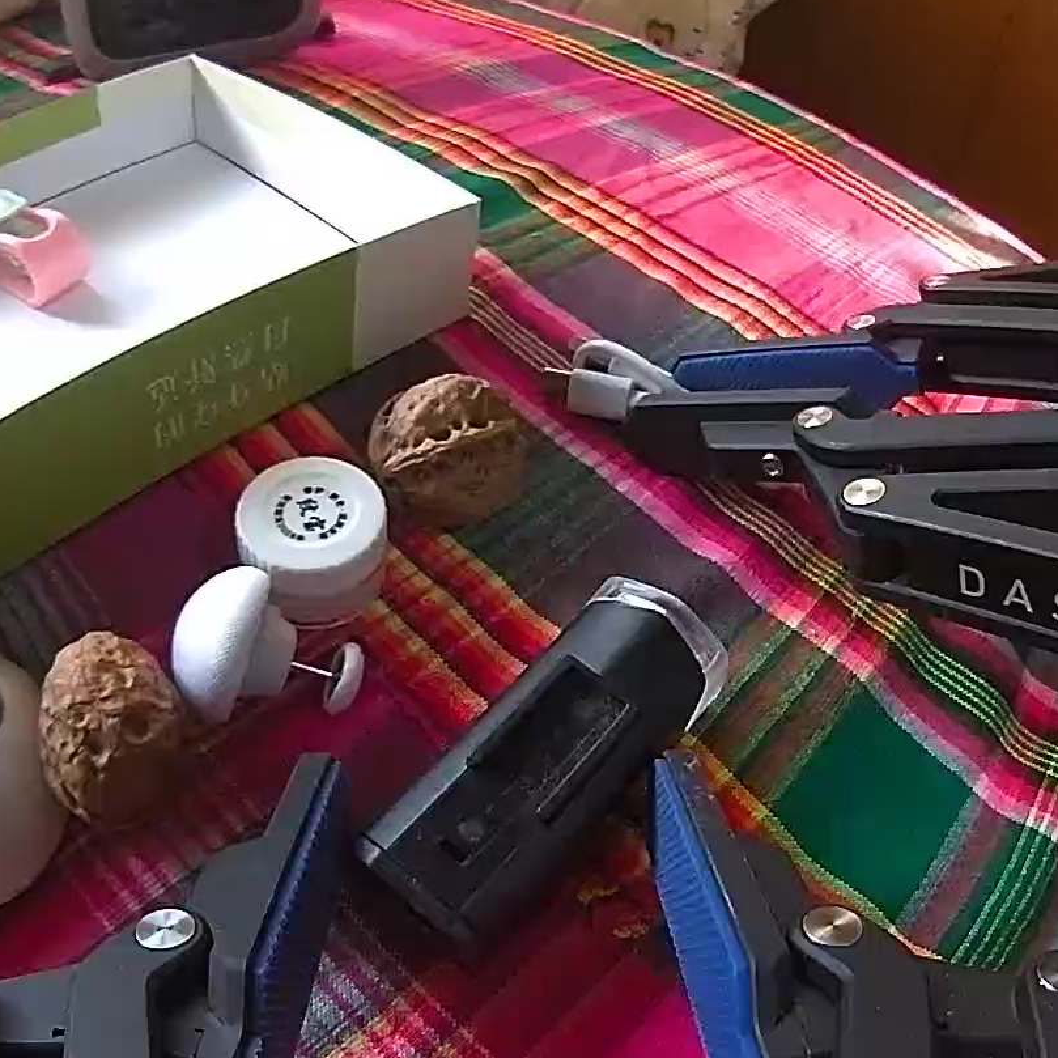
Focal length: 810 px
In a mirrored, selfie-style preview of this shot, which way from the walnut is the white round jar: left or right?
left
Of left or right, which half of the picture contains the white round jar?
left
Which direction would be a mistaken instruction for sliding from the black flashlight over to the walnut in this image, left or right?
right
